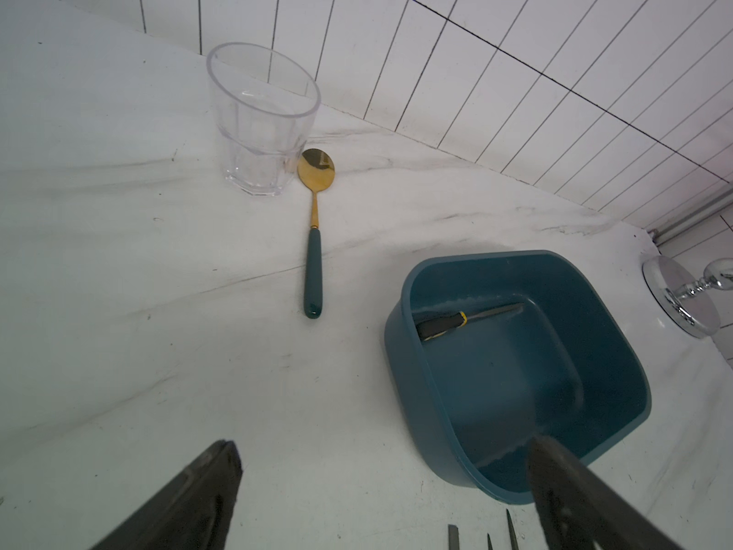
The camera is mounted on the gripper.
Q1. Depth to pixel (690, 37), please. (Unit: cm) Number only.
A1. 38.1

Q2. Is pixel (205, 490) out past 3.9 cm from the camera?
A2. Yes.

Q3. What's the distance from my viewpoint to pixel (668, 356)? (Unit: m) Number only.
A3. 0.442

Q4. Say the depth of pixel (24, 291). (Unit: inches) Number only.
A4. 7.6

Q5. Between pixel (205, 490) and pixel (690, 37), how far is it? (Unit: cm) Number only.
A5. 63.6

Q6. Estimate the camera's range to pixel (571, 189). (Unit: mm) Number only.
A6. 569

